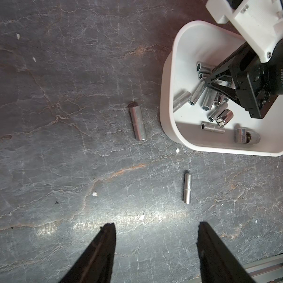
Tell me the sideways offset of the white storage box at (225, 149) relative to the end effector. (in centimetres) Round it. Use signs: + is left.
-10
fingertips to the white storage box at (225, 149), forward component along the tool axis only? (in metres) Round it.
0.13
